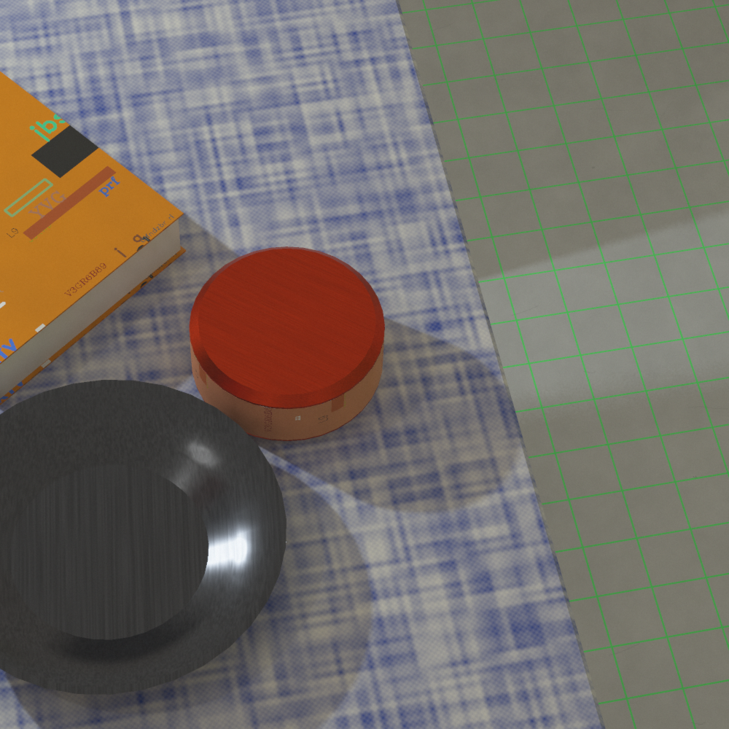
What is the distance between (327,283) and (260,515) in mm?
112

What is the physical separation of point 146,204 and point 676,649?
1016mm

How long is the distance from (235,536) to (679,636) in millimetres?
1038

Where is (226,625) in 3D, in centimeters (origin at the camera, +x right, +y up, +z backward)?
(-5.6, -10.6, -93.2)

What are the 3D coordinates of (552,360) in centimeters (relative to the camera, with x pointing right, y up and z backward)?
(17.1, 0.4, -209.0)

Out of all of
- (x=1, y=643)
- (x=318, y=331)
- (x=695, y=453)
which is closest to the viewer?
(x=1, y=643)

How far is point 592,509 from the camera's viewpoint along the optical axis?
2.005m

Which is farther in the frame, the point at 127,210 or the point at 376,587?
the point at 127,210

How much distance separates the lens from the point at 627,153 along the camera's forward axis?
222.5 centimetres

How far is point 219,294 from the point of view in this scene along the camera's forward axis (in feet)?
3.284

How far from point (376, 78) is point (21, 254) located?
0.207 meters

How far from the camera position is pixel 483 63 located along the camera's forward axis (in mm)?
2283

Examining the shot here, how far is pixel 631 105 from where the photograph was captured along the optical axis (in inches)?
88.92

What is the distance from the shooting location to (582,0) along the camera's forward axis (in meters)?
2.333

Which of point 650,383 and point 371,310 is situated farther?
point 650,383

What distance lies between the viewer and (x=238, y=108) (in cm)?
110.4

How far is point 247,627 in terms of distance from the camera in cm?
92.8
